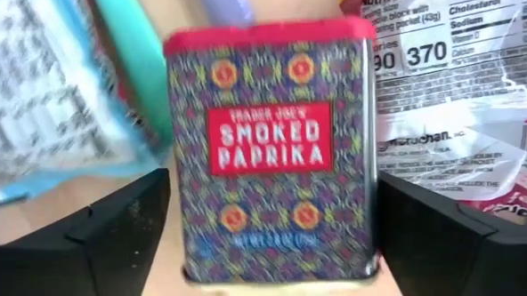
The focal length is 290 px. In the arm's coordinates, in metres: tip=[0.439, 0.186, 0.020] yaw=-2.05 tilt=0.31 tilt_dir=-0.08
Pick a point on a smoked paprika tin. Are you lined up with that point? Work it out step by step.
Smoked paprika tin: at (272, 82)
Where the gripper would land: (271, 183)
Error right in the picture ≈ 0.000 m
Error up in the picture ≈ 0.035 m
Picture right, in the arm's axes = (cos(yaw), sin(yaw)) = (cos(-2.05), sin(-2.05)) = (-0.461, -0.887)
Picture up, in the arm's axes = (-sin(yaw), cos(yaw)) = (0.887, -0.461)
Move = error right * picture right + error up * picture up = 0.000 * (-0.461, -0.887) + 0.035 * (0.887, -0.461) = (0.031, -0.016) m
Target = tip + move = (0.439, 0.186) + (0.031, -0.016) = (0.470, 0.170) m
Length of the move = sqrt(0.031^2 + (-0.016)^2) = 0.035 m
Lined up (within 0.02 m)? 0.035 >= 0.02, so no
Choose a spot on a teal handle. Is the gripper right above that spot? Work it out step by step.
Teal handle: at (133, 35)
Where the gripper would land: (271, 183)
Error right in the picture ≈ -0.059 m
Error up in the picture ≈ 0.059 m
Picture right, in the arm's axes = (cos(yaw), sin(yaw)) = (cos(-2.05), sin(-2.05)) = (-0.461, -0.887)
Picture up, in the arm's axes = (-sin(yaw), cos(yaw)) = (0.887, -0.461)
Move = error right * picture right + error up * picture up = -0.059 * (-0.461, -0.887) + 0.059 * (0.887, -0.461) = (0.080, 0.025) m
Target = tip + move = (0.439, 0.186) + (0.080, 0.025) = (0.519, 0.211) m
Length of the move = sqrt(0.080^2 + 0.025^2) = 0.084 m
Lined up (within 0.02 m)? 0.084 >= 0.02, so no
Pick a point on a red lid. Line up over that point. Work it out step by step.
Red lid: at (353, 28)
Where the gripper would land: (271, 183)
Error right in the picture ≈ 0.022 m
Error up in the picture ≈ 0.050 m
Picture right, in the arm's axes = (cos(yaw), sin(yaw)) = (cos(-2.05), sin(-2.05)) = (-0.461, -0.887)
Picture up, in the arm's axes = (-sin(yaw), cos(yaw)) = (0.887, -0.461)
Move = error right * picture right + error up * picture up = 0.022 * (-0.461, -0.887) + 0.050 * (0.887, -0.461) = (0.034, -0.043) m
Target = tip + move = (0.439, 0.186) + (0.034, -0.043) = (0.473, 0.143) m
Length of the move = sqrt(0.034^2 + (-0.043)^2) = 0.055 m
Lined up already (within 0.02 m)? 0.055 >= 0.02, so no
